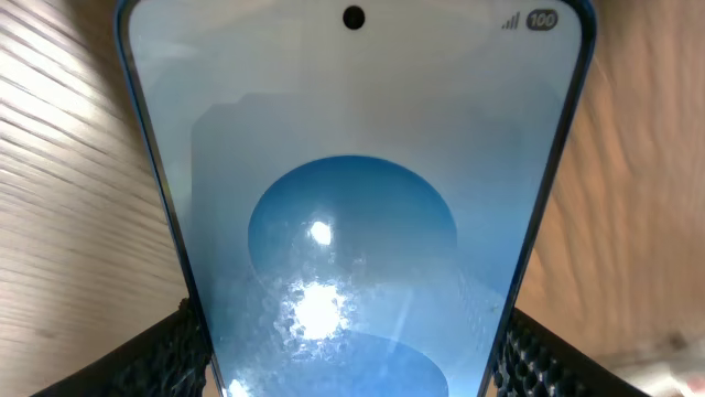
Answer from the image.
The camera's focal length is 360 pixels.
Taking depth into account, the spot at x=142, y=340 and the spot at x=207, y=345 are 1.7cm apart.
Between the spot at x=407, y=266 and the spot at x=304, y=325, the distance is 2.7cm.
Looking through the camera, the spot at x=82, y=131 is about 7.6cm away.
The depth of the spot at x=142, y=340 is 7.3cm.
The range from the camera to the spot at x=174, y=264 is 10.8cm.
